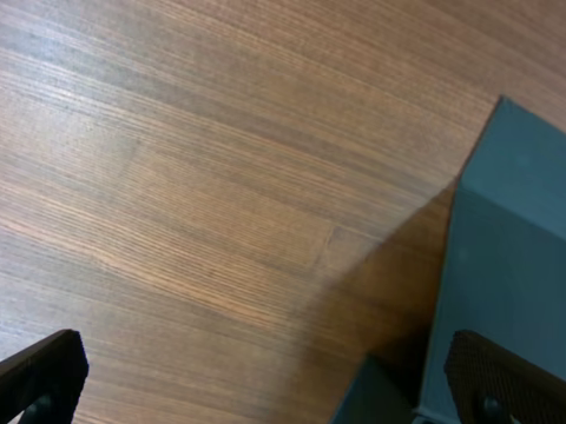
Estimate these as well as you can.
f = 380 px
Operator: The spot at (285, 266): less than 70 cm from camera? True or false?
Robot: true
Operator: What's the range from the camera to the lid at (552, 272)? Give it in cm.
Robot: approx. 33.4 cm
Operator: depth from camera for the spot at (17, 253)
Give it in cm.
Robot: approx. 27.3 cm
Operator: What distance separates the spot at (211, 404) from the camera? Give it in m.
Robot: approx. 0.318 m
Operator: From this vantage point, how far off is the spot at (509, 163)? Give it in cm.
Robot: approx. 32.6 cm
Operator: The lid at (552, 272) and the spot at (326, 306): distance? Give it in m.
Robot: approx. 0.198 m
